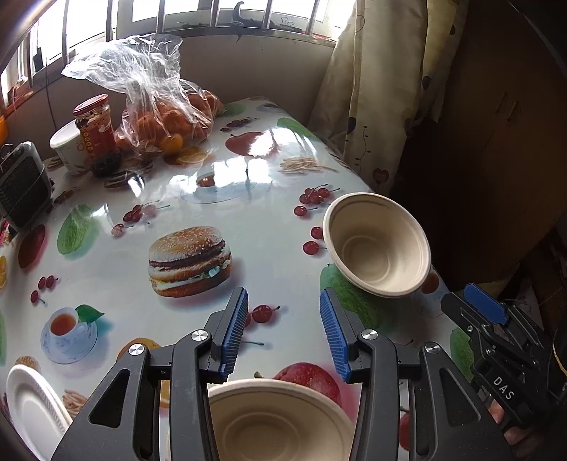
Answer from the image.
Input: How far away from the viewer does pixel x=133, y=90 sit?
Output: 24.4 cm.
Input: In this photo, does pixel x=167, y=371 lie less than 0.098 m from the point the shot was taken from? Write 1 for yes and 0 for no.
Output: 1
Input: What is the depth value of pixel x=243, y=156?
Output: 34.3 cm.
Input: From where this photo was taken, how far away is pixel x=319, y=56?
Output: 49.1 cm.
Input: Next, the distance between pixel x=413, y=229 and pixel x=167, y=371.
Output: 27.2 cm.
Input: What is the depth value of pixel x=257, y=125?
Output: 40.8 cm.
